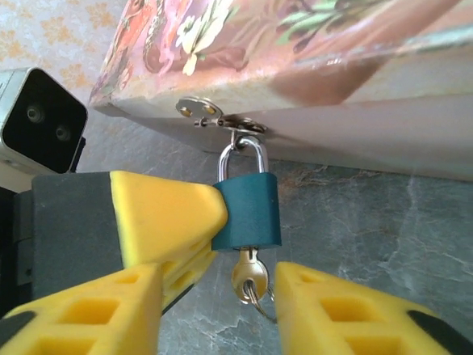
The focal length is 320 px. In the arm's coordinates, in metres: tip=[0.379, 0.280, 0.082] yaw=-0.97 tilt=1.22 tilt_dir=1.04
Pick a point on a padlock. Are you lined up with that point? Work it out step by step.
Padlock: pixel (251, 209)
Where the gripper would land if lowered straight down: (248, 282)
Gap right in the picture ≈ 0.006 m
Gap up in the picture ≈ 0.021 m
Picture right, in the arm's axes = (cos(yaw), sin(yaw)) = (cos(-0.97), sin(-0.97)) = (0.565, -0.825)
Picture up, in the arm's axes = (-sin(yaw), cos(yaw)) = (0.825, 0.565)
Move = gap right × picture right + gap up × picture up = 0.006 × (0.565, -0.825) + 0.021 × (0.825, 0.565) = (0.021, 0.007) m
Target = tip + move = (0.379, 0.280) + (0.021, 0.007) = (0.400, 0.287) m
Distance to move = √(0.021² + 0.007²) = 0.022 m
Lined up (within 0.02 m)? 0.022 ≥ 0.02, so no
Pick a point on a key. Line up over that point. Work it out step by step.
Key: pixel (249, 277)
Where the gripper would land if lowered straight down: (248, 282)
Gap right in the picture ≈ 0.000 m
Gap up in the picture ≈ 0.001 m
Picture right, in the arm's axes = (cos(yaw), sin(yaw)) = (cos(-0.97), sin(-0.97)) = (0.565, -0.825)
Picture up, in the arm's axes = (-sin(yaw), cos(yaw)) = (0.825, 0.565)
Move = gap right × picture right + gap up × picture up = 0.000 × (0.565, -0.825) + 0.001 × (0.825, 0.565) = (0.001, 0.001) m
Target = tip + move = (0.379, 0.280) + (0.001, 0.001) = (0.380, 0.281) m
Distance to move = √(0.001² + 0.001²) = 0.001 m
Lined up before moving (within 0.02 m)? 0.001 < 0.02, so yes
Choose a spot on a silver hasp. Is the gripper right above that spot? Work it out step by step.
Silver hasp: pixel (216, 117)
Where the gripper would land if lowered straight down: (248, 282)
Gap right in the picture ≈ 0.008 m (measured parallel to the ground, though from here the point appears left of the landing spot)
Gap up in the picture ≈ 0.052 m
Picture right, in the arm's axes = (cos(yaw), sin(yaw)) = (cos(-0.97), sin(-0.97)) = (0.565, -0.825)
Picture up, in the arm's axes = (-sin(yaw), cos(yaw)) = (0.825, 0.565)
Move = gap right × picture right + gap up × picture up = 0.008 × (0.565, -0.825) + 0.052 × (0.825, 0.565) = (0.047, 0.023) m
Target = tip + move = (0.379, 0.280) + (0.047, 0.023) = (0.426, 0.303) m
Distance to move = √(0.047² + 0.023²) = 0.052 m
Lined up (within 0.02 m)? 0.052 ≥ 0.02, so no
